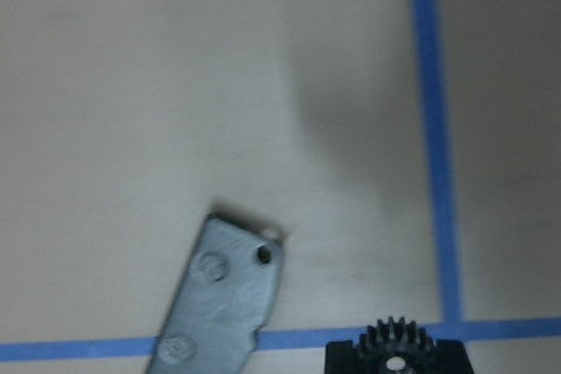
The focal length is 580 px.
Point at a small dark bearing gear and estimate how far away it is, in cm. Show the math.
Position in the image: (394, 353)
Edge pixels: (356, 363), (435, 363)
Span in pixels = 435 - 356 = 79 px
Actual span: about 2.0 cm
Distance = focal length * actual span / span in pixels = 580 * 2.0 / 79 = 14.7 cm
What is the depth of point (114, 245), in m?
0.26
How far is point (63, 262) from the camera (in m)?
0.26
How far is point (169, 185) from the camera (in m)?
0.25
